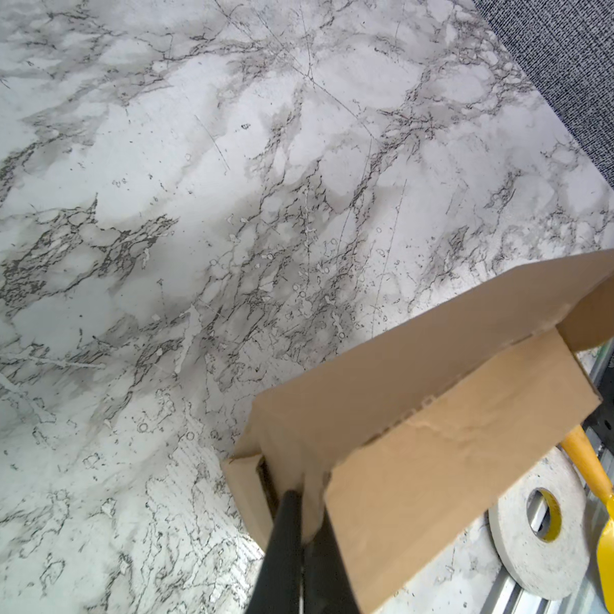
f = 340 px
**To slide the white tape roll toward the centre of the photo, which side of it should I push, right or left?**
right

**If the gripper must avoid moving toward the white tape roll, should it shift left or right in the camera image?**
left

